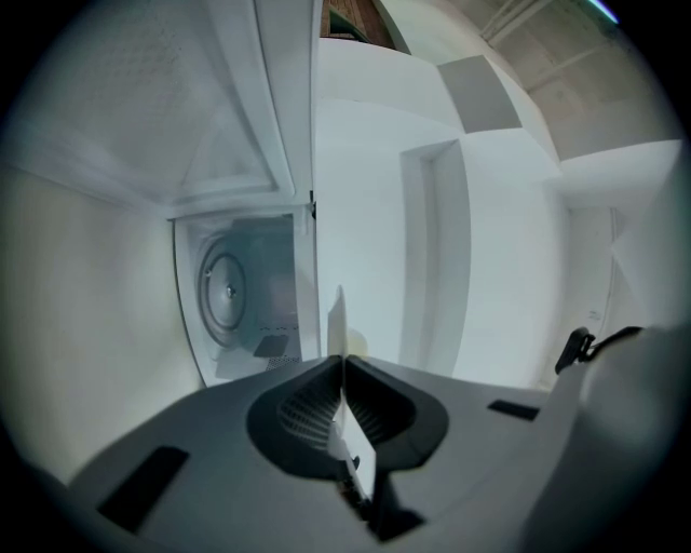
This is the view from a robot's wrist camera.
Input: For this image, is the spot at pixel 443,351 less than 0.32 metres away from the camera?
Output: No
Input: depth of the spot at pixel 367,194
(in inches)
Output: 20 inches
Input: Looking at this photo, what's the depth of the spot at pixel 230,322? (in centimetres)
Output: 31 centimetres
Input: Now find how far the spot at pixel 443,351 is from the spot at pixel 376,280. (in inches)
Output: 16 inches
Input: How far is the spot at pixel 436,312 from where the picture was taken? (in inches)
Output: 24 inches
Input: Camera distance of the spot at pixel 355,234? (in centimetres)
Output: 53 centimetres
